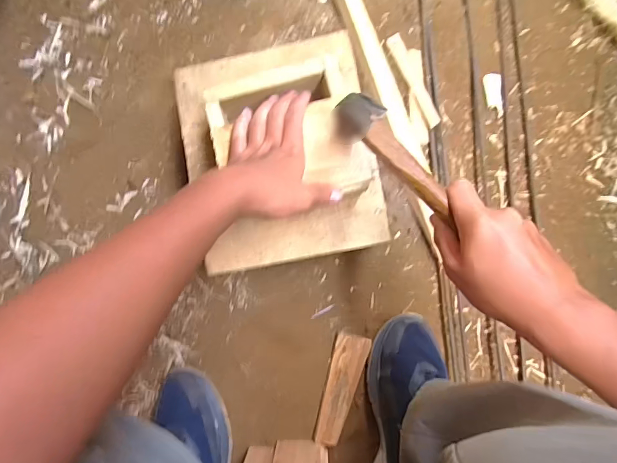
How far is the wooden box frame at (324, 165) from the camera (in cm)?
46.0
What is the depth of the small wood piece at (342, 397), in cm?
55.7
